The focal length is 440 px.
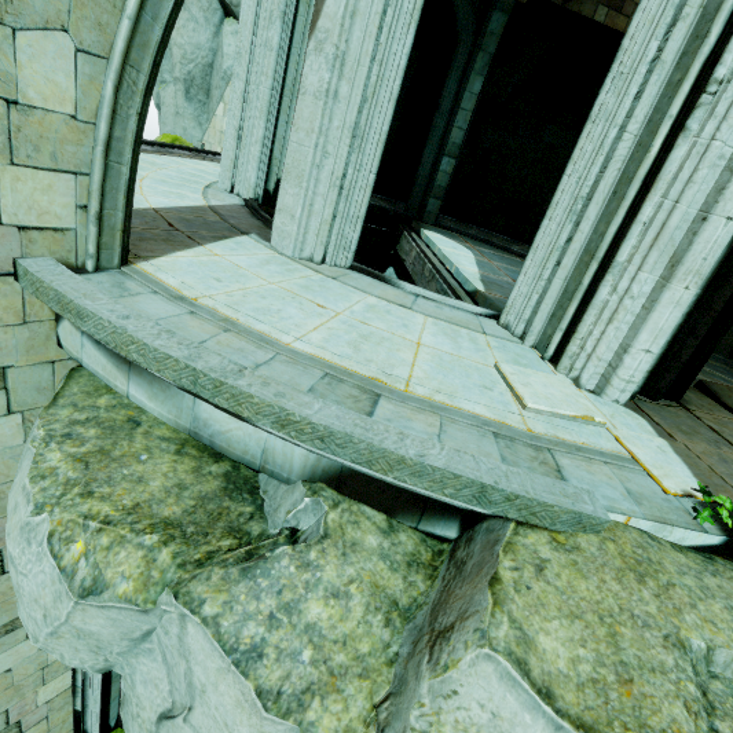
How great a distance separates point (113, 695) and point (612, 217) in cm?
935

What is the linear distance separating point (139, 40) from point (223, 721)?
4.40 m

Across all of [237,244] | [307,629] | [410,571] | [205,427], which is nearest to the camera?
[307,629]

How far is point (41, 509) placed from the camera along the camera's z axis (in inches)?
107

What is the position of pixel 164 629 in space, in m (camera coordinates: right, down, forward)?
(-1.13, 1.48, 2.54)

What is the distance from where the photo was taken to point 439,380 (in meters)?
3.78

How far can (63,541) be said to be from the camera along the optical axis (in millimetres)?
2598

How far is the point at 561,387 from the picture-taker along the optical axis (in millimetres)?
4249

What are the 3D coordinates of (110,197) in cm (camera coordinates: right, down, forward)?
(-208, -138, 359)

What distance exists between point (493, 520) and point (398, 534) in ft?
2.08

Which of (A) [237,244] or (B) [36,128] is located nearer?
(B) [36,128]

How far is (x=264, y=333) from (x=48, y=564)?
2.01m

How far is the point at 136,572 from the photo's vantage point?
8.33ft

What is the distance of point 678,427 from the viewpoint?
4369 mm

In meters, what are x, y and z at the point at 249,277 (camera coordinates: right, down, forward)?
(-1.24, -0.96, 4.69)

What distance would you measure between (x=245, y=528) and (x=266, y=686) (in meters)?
1.00

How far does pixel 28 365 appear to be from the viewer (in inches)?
151

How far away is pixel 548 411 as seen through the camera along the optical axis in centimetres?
374

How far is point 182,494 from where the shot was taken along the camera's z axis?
3.07 metres

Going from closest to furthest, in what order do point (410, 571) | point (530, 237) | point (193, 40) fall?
point (410, 571) → point (193, 40) → point (530, 237)

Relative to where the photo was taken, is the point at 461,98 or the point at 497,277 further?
the point at 461,98

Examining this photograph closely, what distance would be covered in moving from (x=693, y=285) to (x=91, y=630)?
527 centimetres

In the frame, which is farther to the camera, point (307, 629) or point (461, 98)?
point (461, 98)
